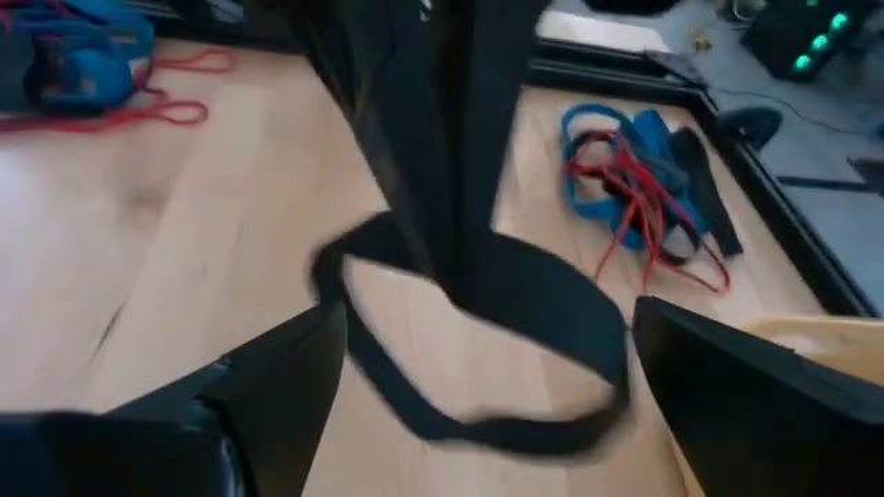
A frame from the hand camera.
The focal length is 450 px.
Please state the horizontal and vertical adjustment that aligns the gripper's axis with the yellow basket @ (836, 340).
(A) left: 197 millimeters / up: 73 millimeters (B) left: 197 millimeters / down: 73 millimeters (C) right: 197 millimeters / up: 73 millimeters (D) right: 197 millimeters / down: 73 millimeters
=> D
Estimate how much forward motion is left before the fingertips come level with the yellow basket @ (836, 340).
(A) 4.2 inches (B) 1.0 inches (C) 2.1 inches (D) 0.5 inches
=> A
